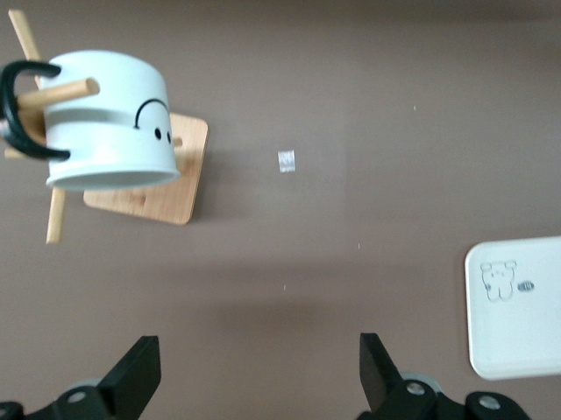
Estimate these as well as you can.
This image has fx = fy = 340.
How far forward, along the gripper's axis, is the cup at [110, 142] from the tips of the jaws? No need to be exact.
About 8 centimeters, forward only.

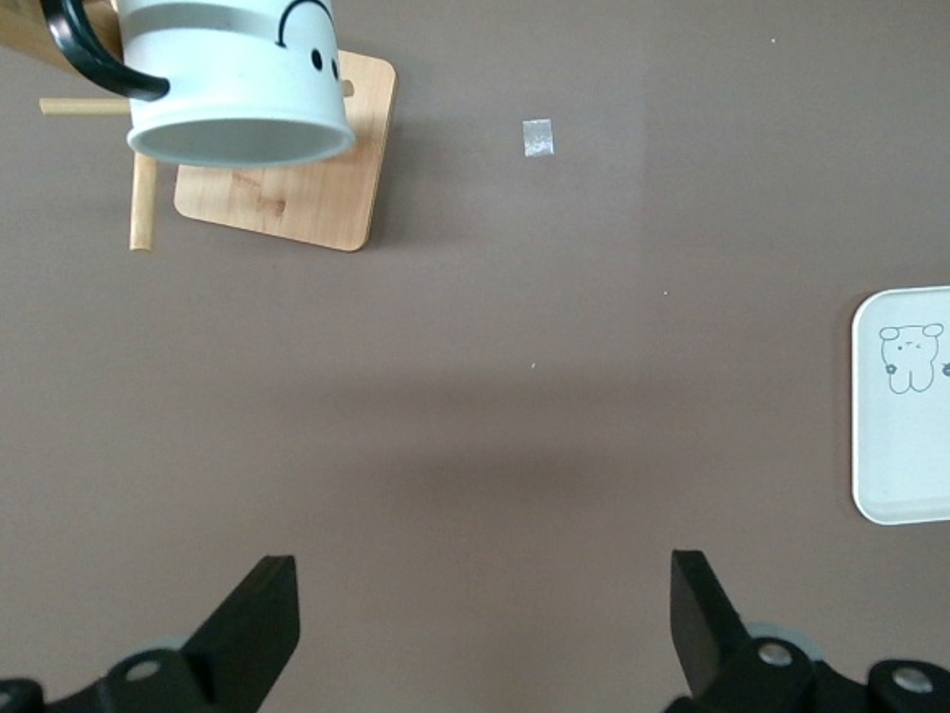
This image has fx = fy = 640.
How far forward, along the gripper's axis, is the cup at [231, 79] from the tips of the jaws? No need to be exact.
About 10 centimeters, forward only.

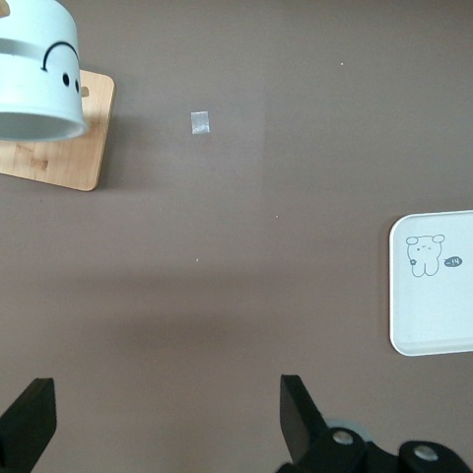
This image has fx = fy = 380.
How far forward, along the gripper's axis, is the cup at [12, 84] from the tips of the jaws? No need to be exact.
About 10 centimeters, forward only.

